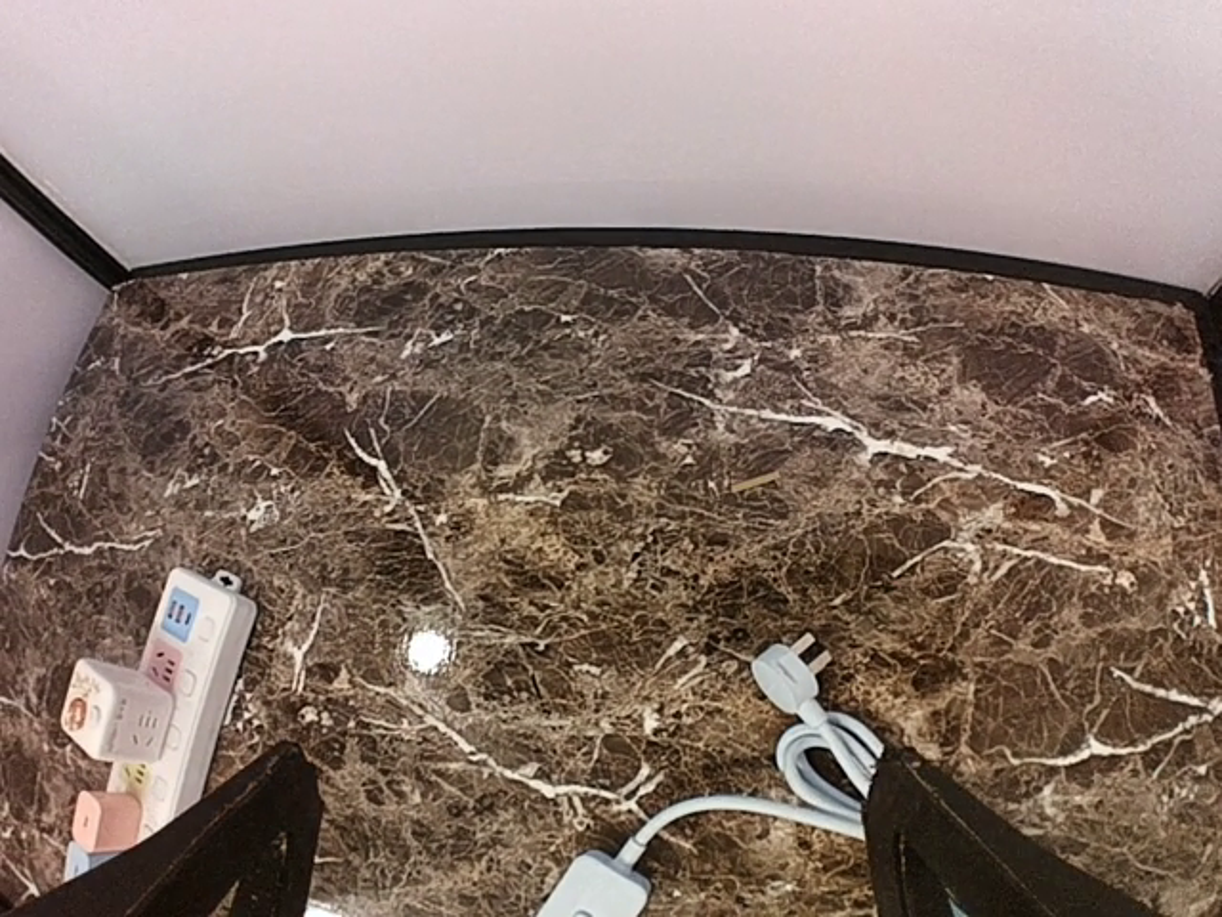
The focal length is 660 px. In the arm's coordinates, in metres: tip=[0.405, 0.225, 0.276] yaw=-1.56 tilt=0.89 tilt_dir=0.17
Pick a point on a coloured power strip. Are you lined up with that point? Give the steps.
Coloured power strip: at (149, 717)
Spot straight below the gripper: (695, 752)
Error right in the image: about -0.352 m
Error up in the image: about -0.003 m
Image right, in the arm's axes = (cos(yaw), sin(yaw)) = (cos(-1.56), sin(-1.56)) = (0.011, -1.000)
Image up, in the arm's axes = (-sin(yaw), cos(yaw)) = (1.000, 0.011)
Move = error right * image right + error up * image up = -0.352 * (0.011, -1.000) + (-0.003) * (1.000, 0.011) = (-0.007, 0.352) m
Target = tip + move = (0.405, 0.225) + (-0.007, 0.352) = (0.398, 0.577) m
Distance to move = sqrt((-0.007)^2 + 0.352^2) = 0.352 m
Lined up (within 0.02 m)? 0.352 >= 0.02, so no
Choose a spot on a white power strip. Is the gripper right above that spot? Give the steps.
White power strip: at (205, 619)
Spot straight below the gripper: (695, 752)
Error right in the image: about -0.326 m
Error up in the image: about 0.072 m
Image right, in the arm's axes = (cos(yaw), sin(yaw)) = (cos(-1.56), sin(-1.56)) = (0.011, -1.000)
Image up, in the arm's axes = (-sin(yaw), cos(yaw)) = (1.000, 0.011)
Move = error right * image right + error up * image up = -0.326 * (0.011, -1.000) + 0.072 * (1.000, 0.011) = (0.068, 0.327) m
Target = tip + move = (0.405, 0.225) + (0.068, 0.327) = (0.473, 0.552) m
Distance to move = sqrt(0.068^2 + 0.327^2) = 0.334 m
Lined up (within 0.02 m)? 0.334 >= 0.02, so no
